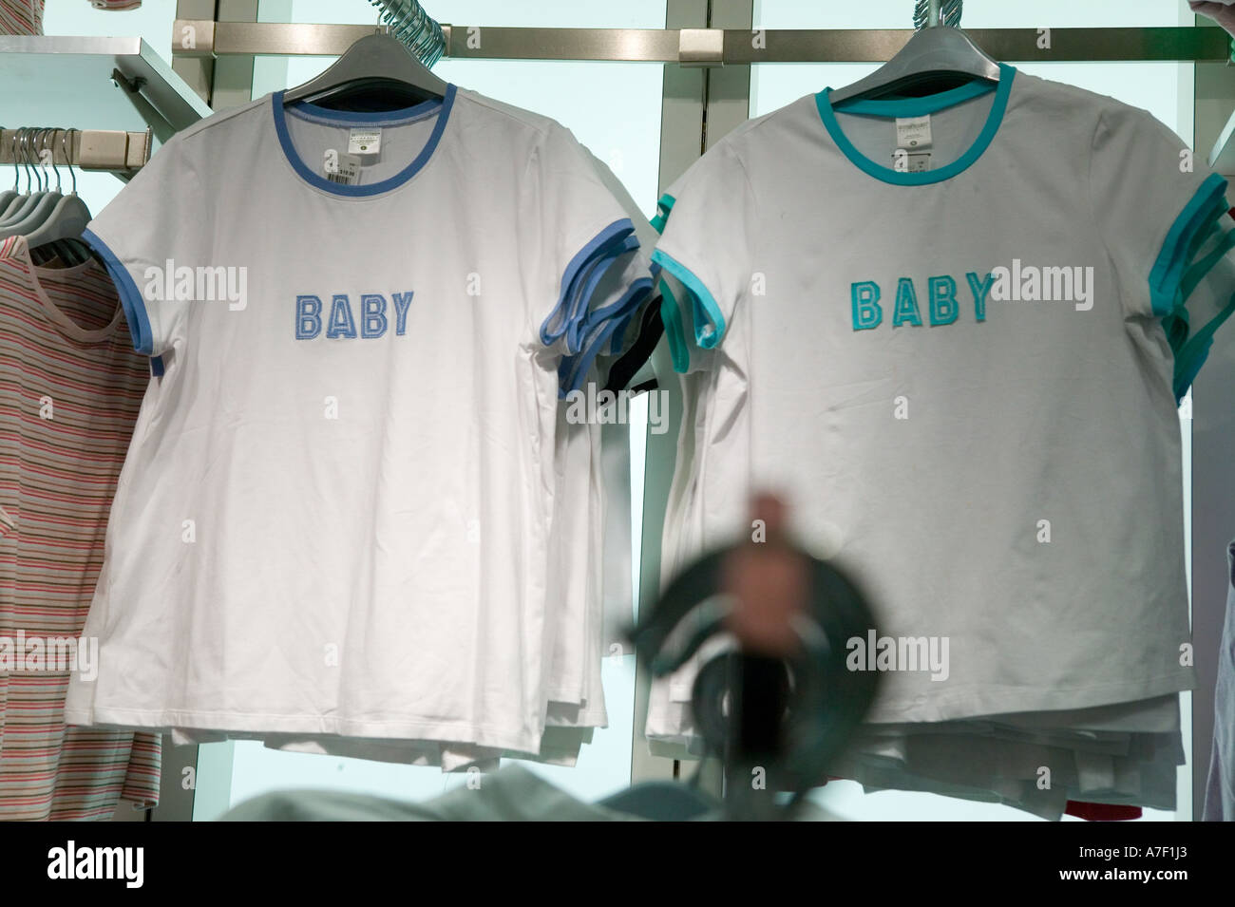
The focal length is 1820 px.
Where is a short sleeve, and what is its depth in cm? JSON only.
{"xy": [576, 244], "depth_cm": 168.6}
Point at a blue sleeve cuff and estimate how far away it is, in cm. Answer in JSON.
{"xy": [581, 290], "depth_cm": 169.5}
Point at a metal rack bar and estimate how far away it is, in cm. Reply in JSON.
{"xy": [692, 41], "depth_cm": 198.3}
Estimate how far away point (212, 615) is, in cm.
168.1
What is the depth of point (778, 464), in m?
1.659
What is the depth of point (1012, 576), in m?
1.605
